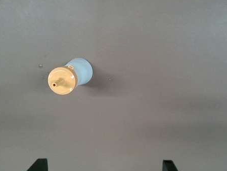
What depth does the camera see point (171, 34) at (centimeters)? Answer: about 50.1 centimeters
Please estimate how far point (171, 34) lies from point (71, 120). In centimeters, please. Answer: about 35.6 centimeters
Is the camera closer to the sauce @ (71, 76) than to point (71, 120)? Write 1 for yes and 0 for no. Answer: 1
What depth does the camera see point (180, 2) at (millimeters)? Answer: about 486 millimeters
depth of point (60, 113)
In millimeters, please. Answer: about 556 millimeters
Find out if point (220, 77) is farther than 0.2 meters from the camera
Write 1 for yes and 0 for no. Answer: 1
